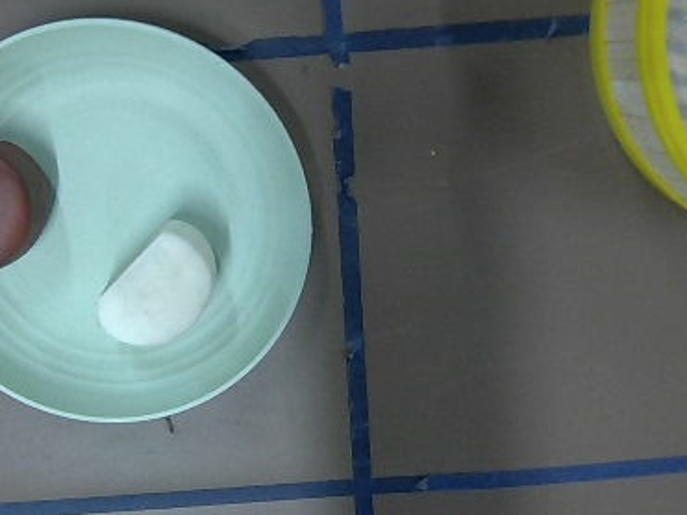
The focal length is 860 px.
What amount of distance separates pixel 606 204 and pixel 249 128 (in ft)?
0.612

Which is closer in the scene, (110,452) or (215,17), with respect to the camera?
(215,17)

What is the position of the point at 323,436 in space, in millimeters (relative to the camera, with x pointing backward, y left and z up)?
(-468, 11, -97)

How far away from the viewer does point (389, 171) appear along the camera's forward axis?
439 millimetres

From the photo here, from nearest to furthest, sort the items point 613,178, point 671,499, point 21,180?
1. point 21,180
2. point 613,178
3. point 671,499

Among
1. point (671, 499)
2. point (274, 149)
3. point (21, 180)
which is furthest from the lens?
point (671, 499)

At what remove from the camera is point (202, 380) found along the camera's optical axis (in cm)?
43.3

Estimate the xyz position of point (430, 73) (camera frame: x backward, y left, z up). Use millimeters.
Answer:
(-430, -43, 91)

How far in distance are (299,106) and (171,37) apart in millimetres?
74

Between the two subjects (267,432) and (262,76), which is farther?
(267,432)

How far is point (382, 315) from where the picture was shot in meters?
0.456

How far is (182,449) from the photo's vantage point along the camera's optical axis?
18.21 inches

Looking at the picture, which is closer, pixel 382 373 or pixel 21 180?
pixel 21 180

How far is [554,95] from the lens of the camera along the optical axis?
0.438 m

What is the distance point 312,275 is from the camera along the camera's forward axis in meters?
0.447

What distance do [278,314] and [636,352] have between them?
193mm

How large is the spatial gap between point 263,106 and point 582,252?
0.600ft

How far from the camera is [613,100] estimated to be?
424 millimetres

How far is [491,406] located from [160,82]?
243mm

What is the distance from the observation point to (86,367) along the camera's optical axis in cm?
43.8

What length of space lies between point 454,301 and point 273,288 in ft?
0.318

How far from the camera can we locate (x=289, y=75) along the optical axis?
0.424 metres

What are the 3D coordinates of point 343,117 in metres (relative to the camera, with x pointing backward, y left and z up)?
(-0.431, 0.000, 0.070)
